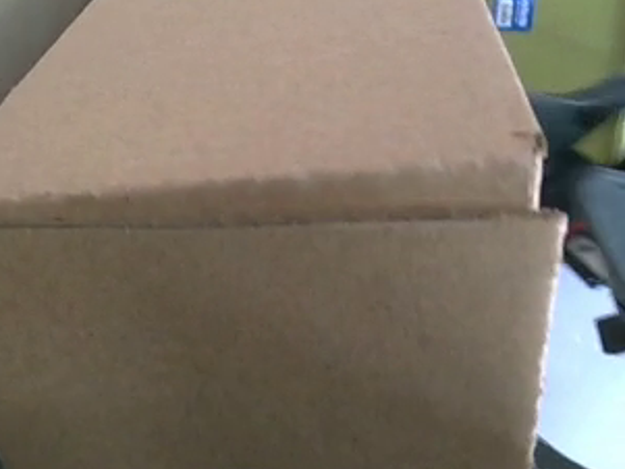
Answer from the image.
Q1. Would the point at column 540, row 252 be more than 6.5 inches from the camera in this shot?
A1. No.

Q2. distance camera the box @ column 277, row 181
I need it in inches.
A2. 3.0 inches or so.

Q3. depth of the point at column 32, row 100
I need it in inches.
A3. 3.7 inches, roughly.

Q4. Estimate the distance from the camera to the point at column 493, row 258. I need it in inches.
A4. That's 3.0 inches.

